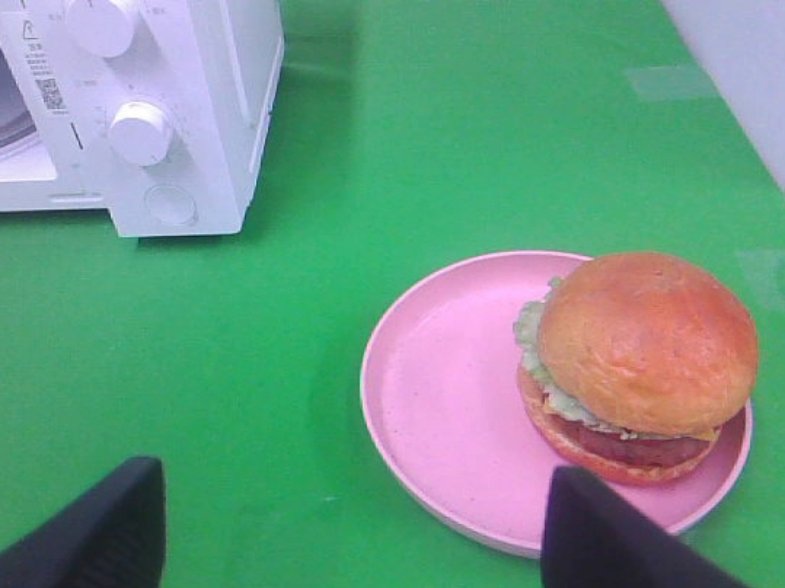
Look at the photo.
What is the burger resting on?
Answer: The burger is on a pink plate.
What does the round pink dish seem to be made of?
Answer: Smooth, hard plastic
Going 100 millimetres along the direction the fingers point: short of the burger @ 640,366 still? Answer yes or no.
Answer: Yes
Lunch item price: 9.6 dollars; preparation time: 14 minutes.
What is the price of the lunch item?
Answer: The lunch item costs 9.6 dollars.
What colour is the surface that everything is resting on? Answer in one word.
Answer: Green
